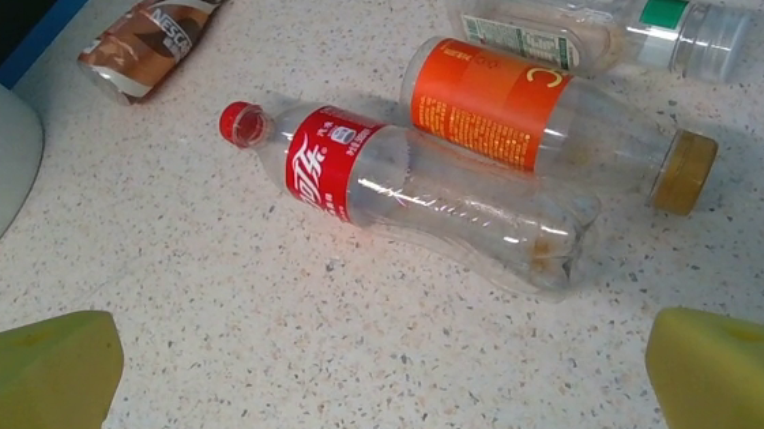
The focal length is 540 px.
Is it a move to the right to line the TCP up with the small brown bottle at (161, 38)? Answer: no
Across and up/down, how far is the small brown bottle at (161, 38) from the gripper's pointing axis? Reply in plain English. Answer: In the gripper frame, pointing the fingers straight at the small brown bottle at (161, 38) calls for a shift of 179 mm to the left and 48 mm down.
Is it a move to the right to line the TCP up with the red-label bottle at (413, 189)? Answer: yes
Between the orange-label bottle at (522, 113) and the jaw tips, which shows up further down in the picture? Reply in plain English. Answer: In the picture, the jaw tips appear further down.
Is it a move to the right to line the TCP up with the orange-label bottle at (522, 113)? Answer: yes
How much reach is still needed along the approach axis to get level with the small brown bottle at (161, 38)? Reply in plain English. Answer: 363 mm.
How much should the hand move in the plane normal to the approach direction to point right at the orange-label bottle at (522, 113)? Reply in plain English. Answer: Move 72 mm to the right and 35 mm down.
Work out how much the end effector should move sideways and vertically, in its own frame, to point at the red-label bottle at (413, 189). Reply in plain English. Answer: To line the gripper up with the red-label bottle at (413, 189) in its own frame, it should move 19 mm to the right and 77 mm down.
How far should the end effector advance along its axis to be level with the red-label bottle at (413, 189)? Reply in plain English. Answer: About 173 mm.
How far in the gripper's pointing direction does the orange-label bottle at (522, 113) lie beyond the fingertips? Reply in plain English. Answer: Around 177 mm to go.
